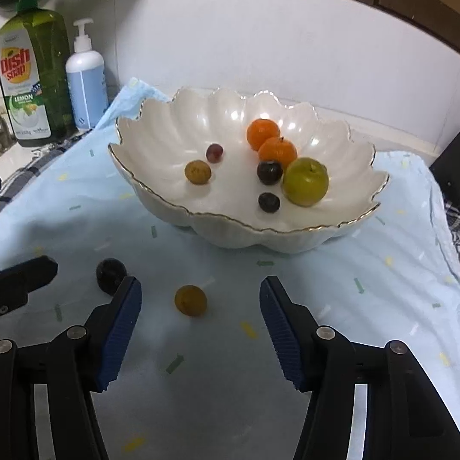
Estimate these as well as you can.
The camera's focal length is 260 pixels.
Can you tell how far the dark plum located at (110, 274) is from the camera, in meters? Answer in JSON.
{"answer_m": 0.182}

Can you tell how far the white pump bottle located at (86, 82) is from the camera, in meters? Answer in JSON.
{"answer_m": 0.327}

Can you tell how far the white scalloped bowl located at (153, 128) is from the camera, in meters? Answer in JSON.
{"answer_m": 0.308}

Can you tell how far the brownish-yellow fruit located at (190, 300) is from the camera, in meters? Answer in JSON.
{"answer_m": 0.175}

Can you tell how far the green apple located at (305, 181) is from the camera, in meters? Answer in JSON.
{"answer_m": 0.239}

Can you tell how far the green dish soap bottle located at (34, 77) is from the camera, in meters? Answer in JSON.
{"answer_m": 0.287}

